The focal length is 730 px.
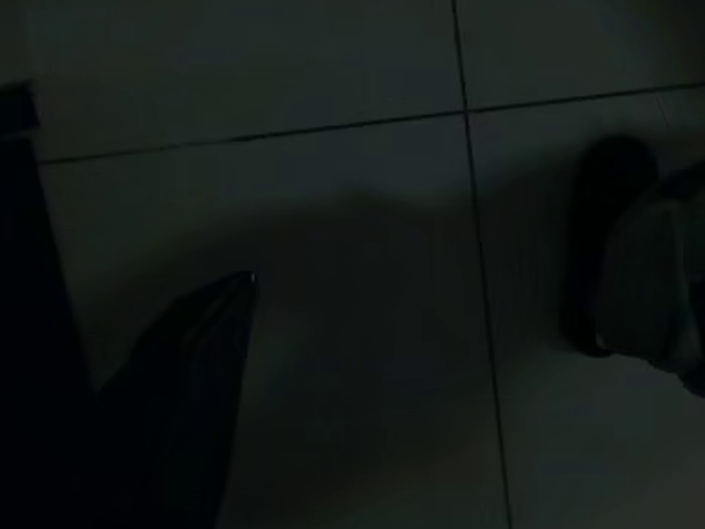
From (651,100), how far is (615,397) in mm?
232

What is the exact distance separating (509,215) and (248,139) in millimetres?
203

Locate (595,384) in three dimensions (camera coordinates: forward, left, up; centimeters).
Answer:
(56.7, -19.2, -9.5)

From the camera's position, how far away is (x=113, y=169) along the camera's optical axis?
0.563 meters

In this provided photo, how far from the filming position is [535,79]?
1.680ft

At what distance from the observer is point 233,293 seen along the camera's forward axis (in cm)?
10.0

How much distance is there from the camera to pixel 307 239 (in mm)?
560

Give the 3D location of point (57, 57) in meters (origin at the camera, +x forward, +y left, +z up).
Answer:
(0.541, 0.214, 0.151)

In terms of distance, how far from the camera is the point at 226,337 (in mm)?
96

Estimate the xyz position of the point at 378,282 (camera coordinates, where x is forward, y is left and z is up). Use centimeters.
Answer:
(56.4, -2.1, -1.3)

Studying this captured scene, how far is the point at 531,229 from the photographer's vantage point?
0.541 meters

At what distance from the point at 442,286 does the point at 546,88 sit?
0.168 metres

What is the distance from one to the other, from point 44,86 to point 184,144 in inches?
4.28

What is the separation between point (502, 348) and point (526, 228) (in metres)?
0.097

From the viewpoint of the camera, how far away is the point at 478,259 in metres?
0.551

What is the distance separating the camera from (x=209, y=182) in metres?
0.557

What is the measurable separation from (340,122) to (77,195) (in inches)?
8.27

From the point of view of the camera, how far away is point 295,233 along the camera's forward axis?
56.0cm
